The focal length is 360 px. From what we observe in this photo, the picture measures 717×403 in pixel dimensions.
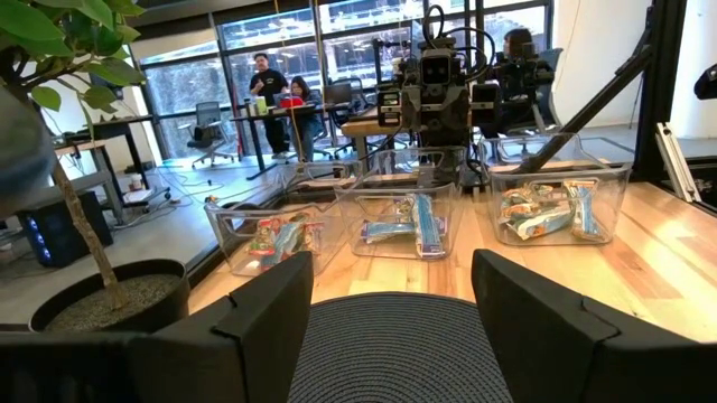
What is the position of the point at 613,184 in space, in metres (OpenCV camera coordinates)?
(0.325, -0.028, 0.464)

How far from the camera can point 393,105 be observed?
585mm

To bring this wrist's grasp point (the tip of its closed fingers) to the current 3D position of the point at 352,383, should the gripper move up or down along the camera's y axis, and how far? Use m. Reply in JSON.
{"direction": "down", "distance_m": 0.132}

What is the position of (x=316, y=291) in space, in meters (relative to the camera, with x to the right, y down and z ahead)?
(-0.056, 0.108, 0.456)

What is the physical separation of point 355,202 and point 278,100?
167.61 inches

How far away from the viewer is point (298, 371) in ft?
1.07

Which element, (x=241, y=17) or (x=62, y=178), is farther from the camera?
(x=241, y=17)

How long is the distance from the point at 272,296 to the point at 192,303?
45.3 cm

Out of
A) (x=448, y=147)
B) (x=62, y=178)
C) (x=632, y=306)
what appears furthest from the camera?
(x=448, y=147)

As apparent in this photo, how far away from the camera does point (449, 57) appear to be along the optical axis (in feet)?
1.77

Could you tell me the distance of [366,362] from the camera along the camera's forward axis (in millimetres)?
328

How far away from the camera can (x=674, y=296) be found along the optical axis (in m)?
0.36

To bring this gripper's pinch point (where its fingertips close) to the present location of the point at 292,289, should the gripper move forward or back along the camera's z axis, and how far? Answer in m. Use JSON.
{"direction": "back", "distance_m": 0.024}

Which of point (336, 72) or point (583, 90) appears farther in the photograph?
point (336, 72)

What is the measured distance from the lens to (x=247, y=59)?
459.9 cm

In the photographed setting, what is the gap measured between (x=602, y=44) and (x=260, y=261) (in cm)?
444.0

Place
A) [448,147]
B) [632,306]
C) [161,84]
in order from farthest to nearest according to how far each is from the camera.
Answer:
1. [161,84]
2. [448,147]
3. [632,306]

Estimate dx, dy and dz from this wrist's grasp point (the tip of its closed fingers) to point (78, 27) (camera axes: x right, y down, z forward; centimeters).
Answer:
(-21.4, -14.8, 15.0)

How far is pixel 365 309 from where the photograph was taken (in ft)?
1.33

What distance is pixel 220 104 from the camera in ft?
15.91

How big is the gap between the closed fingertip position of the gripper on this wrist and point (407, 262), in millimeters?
397

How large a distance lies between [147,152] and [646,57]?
517.9cm

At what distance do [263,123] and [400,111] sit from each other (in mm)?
4286

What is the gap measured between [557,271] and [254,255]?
1.359 ft

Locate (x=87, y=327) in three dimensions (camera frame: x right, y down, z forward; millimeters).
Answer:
(-219, 98, 288)

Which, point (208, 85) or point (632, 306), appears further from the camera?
point (208, 85)

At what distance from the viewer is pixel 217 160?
16.720ft
